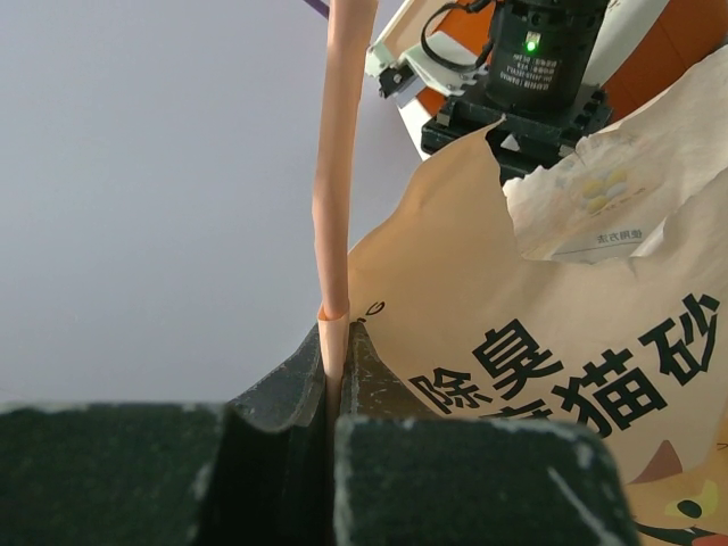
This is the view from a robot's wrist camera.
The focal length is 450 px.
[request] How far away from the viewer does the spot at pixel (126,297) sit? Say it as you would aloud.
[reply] Sixty-six centimetres
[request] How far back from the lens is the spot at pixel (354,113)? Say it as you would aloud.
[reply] Nine centimetres
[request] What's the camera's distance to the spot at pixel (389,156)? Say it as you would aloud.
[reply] Seventy-one centimetres
